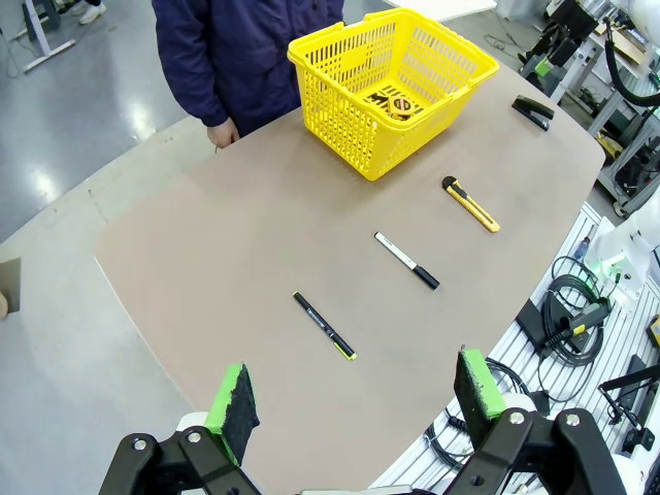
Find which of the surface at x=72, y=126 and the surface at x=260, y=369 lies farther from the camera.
surface at x=72, y=126
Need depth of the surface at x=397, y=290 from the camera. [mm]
592
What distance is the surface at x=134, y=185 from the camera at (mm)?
1643
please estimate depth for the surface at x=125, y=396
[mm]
1202
